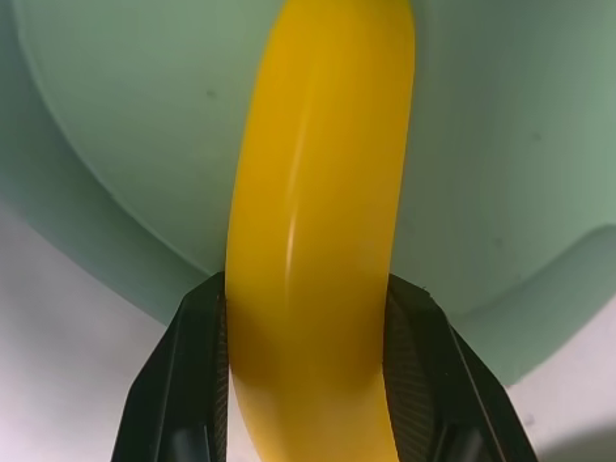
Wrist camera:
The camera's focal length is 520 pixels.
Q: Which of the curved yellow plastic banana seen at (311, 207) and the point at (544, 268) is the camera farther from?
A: the point at (544, 268)
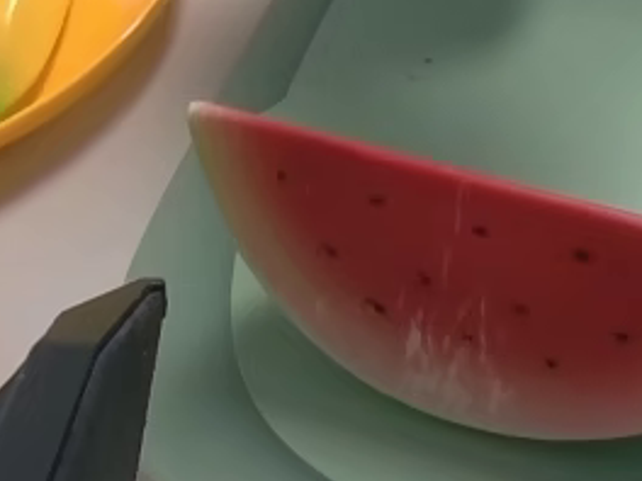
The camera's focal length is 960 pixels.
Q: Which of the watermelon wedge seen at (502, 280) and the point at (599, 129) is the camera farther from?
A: the point at (599, 129)
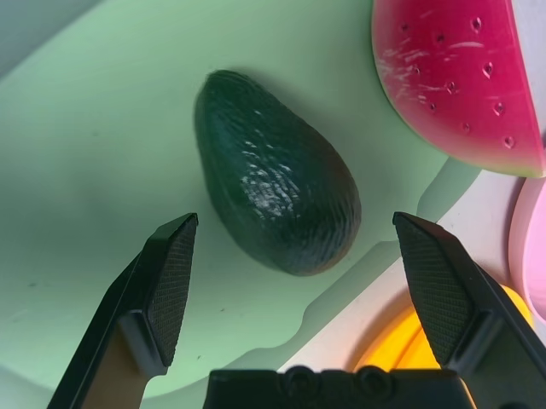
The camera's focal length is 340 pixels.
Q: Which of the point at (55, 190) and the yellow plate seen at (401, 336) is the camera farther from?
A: the yellow plate seen at (401, 336)
